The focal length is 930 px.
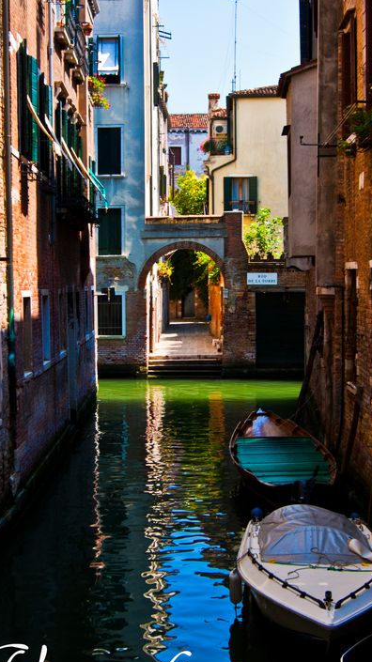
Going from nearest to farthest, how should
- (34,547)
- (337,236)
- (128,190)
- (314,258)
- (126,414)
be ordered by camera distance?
(34,547)
(337,236)
(314,258)
(126,414)
(128,190)

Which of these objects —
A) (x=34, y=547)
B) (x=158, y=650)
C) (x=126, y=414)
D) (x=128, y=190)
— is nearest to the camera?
(x=158, y=650)

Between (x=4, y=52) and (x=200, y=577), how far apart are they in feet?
20.8

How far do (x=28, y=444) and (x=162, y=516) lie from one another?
6.73 feet

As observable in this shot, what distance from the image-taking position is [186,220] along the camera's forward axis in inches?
1135

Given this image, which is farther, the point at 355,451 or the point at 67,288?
the point at 67,288

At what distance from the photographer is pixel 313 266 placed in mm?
16753

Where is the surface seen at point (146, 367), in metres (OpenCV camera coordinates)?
(-1.22, 1.12, 28.56)

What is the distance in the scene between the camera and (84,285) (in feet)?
70.8

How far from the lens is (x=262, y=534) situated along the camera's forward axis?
28.0ft

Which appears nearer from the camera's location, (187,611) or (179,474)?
(187,611)

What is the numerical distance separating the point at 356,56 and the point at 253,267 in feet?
54.3

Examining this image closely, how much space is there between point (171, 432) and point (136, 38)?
15.3 metres

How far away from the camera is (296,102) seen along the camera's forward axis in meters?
15.1

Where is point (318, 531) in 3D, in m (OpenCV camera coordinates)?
(1.14, 1.72, 8.06)

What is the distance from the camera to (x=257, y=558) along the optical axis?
25.7ft

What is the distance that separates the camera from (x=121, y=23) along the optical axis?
2890cm

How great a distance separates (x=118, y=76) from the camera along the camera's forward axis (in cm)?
2901

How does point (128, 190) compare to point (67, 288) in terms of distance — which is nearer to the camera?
point (67, 288)

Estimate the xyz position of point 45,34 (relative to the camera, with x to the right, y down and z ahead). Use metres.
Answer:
(-2.28, -4.82, 14.93)

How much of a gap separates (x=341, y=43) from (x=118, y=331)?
663 inches

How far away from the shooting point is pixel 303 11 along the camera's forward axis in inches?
719

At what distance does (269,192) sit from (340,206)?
1956 cm
